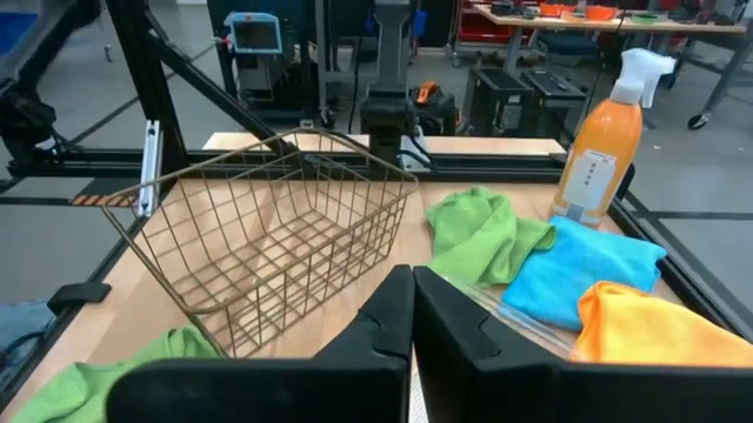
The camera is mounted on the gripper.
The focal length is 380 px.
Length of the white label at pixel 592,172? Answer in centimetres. It's about 8.0 cm long.
